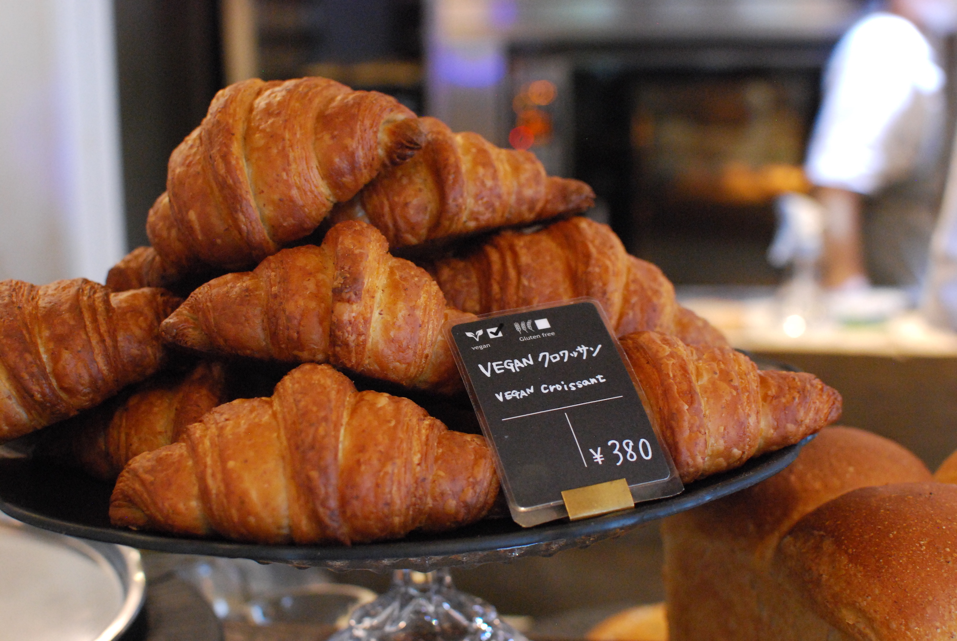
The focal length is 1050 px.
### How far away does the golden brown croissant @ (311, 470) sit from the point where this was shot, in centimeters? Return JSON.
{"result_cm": 36.7}

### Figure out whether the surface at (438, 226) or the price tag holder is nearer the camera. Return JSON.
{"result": "price tag holder"}

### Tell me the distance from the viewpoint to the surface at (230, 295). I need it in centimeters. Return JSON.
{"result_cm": 42.1}

